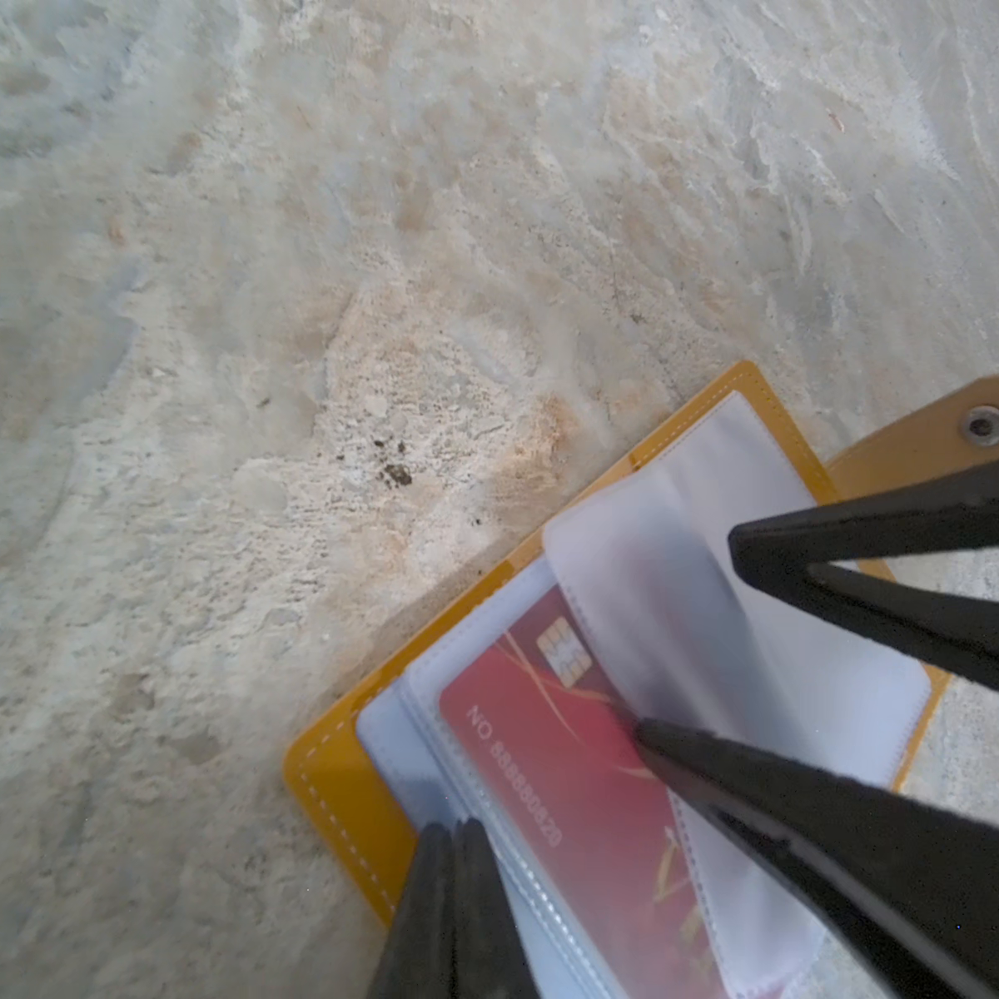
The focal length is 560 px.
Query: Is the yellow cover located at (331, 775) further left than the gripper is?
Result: Yes
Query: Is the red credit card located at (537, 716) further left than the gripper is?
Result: No
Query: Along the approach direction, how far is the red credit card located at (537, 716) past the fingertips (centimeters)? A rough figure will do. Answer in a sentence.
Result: In the pointing direction, the distance still to close between the jaws and the red credit card located at (537, 716) is 2 centimeters.
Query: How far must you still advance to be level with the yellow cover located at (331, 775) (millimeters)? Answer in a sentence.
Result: The axial distance from the jaws to the yellow cover located at (331, 775) is 8 millimeters.
